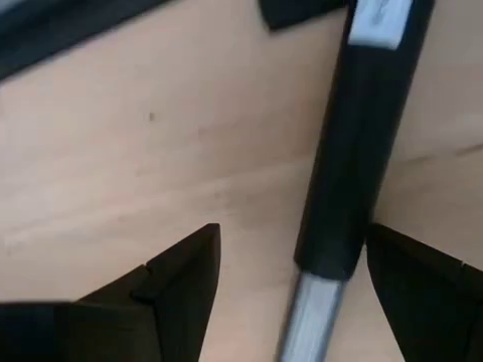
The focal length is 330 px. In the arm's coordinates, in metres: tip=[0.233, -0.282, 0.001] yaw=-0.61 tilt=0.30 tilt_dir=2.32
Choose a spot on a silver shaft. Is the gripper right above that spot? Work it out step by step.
Silver shaft: at (319, 292)
Spot straight below the gripper: (295, 240)
Offset right in the picture: about 0.009 m
Offset up in the picture: about -0.015 m
Picture right, in the arm's axes = (cos(yaw), sin(yaw)) = (cos(-0.61), sin(-0.61)) = (0.820, -0.573)
Picture up, in the arm's axes = (-sin(yaw), cos(yaw)) = (0.573, 0.820)
Move = offset right * picture right + offset up * picture up = 0.009 * (0.820, -0.573) + (-0.015) * (0.573, 0.820) = (-0.001, -0.017) m
New position = tip + move = (0.233, -0.282) + (-0.001, -0.017) = (0.232, -0.299) m
Length of the move = sqrt((-0.001)^2 + (-0.017)^2) = 0.017 m
Lined up (within 0.02 m)? 0.017 < 0.02, so yes
